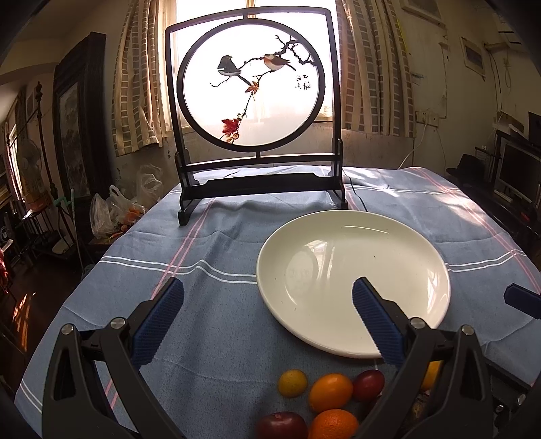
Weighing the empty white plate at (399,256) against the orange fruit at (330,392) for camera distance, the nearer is the orange fruit.
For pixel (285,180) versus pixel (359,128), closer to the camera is pixel (285,180).
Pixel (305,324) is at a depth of 0.193 m.
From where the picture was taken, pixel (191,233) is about 0.374 m away.
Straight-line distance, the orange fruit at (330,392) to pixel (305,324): 0.084 m.
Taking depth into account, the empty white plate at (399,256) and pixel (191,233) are 0.361 m apart.
